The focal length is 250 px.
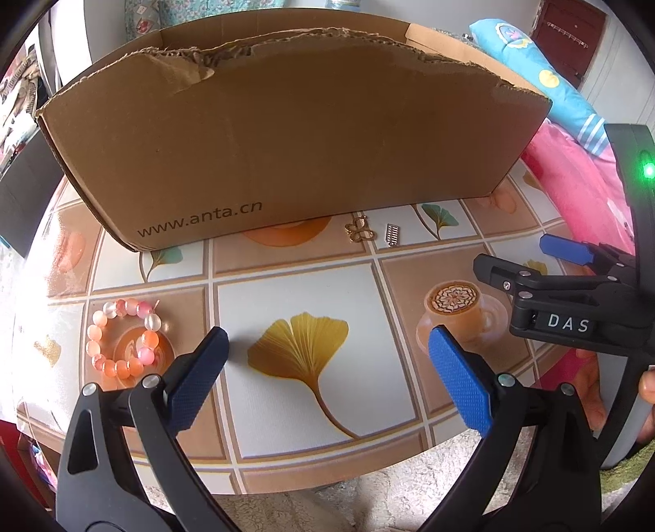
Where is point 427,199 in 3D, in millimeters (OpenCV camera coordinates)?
(73, -45, 172)

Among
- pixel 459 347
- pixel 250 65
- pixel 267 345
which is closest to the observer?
pixel 250 65

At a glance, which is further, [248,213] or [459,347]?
[248,213]

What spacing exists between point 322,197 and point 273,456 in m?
0.138

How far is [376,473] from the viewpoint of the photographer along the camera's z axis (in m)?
0.086

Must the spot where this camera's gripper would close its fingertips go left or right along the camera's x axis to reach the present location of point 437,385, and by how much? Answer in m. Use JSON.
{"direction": "right", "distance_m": 0.057}

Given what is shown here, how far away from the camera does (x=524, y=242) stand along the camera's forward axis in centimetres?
17.1

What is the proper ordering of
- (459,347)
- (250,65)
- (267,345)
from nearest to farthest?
(250,65) < (459,347) < (267,345)

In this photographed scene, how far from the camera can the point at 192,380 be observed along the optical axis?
7.4 cm

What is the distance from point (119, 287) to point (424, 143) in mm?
200

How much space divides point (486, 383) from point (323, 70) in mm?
123

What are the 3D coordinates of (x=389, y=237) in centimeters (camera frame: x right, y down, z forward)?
(3.9, -1.4, 15.6)

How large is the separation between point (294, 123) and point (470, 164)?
0.125m

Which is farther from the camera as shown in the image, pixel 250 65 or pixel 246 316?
pixel 246 316

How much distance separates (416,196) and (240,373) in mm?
154

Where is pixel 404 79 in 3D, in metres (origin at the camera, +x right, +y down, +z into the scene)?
(0.031, -0.075, 0.081)

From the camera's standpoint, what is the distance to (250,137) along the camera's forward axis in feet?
0.297

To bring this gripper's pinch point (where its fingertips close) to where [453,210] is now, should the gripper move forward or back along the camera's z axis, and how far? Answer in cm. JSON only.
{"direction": "forward", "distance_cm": 4.7}

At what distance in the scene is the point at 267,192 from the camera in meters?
0.123

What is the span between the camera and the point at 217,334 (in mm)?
100

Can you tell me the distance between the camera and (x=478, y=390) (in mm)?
63

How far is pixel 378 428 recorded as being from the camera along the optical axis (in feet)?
0.325

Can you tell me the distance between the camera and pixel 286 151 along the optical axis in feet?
0.338

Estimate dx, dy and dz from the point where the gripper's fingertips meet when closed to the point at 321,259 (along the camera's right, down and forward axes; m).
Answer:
(-0.004, -0.035, 0.012)

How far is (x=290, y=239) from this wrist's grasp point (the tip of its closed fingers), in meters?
0.054
